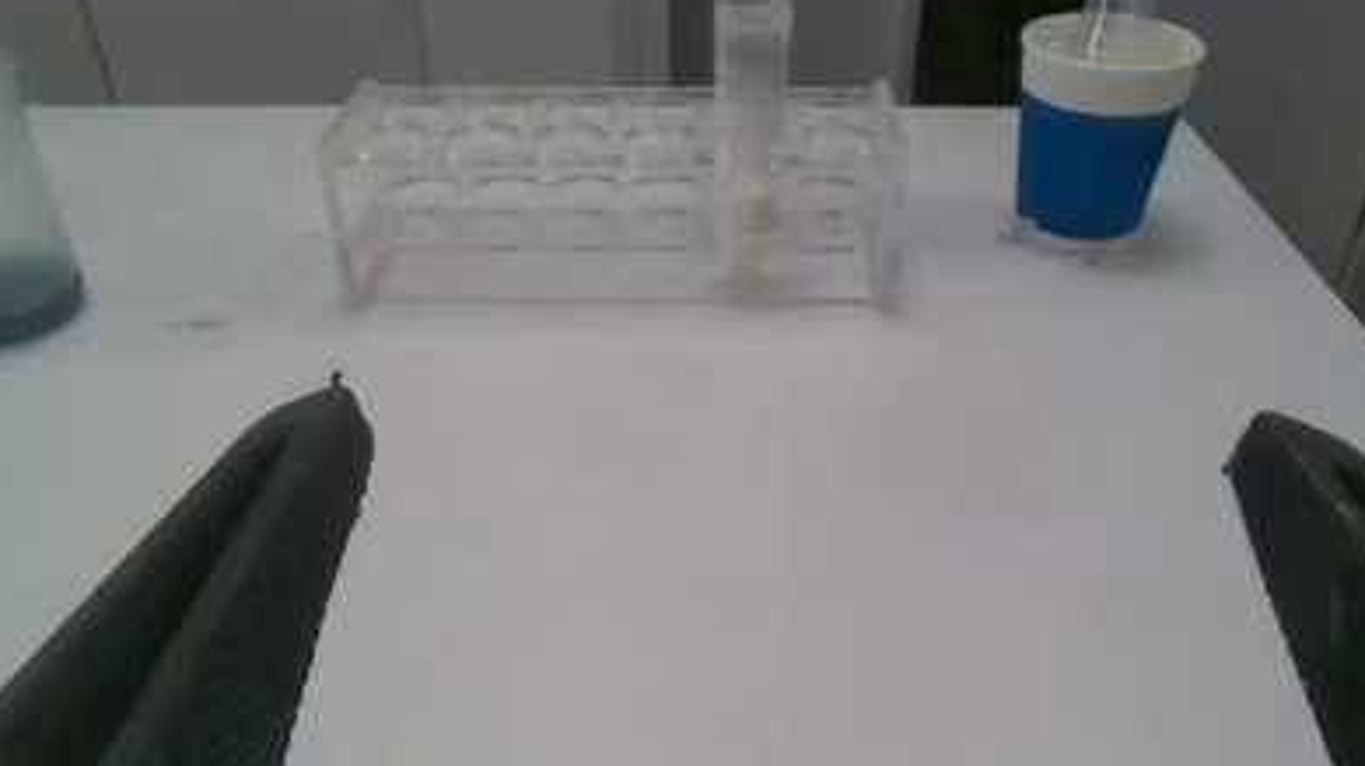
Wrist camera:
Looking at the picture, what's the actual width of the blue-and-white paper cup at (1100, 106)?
2.5 in

